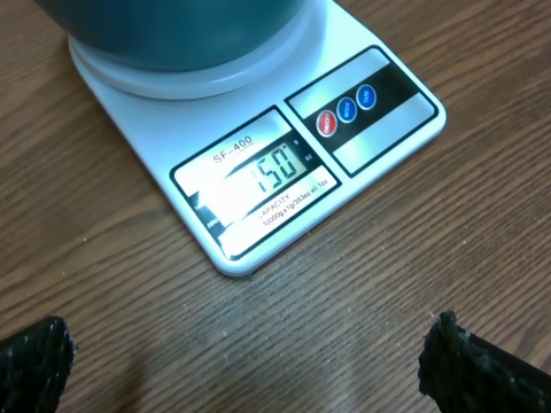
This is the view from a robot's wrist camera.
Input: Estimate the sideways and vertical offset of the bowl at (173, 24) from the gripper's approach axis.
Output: Left by 0.031 m, then up by 0.073 m.
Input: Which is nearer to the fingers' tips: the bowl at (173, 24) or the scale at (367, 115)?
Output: The bowl.
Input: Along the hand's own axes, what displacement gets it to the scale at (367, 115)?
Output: Right by 0.061 m, then up by 0.029 m, then forward by 0.129 m.
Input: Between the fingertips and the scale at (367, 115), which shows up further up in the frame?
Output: The scale at (367, 115).
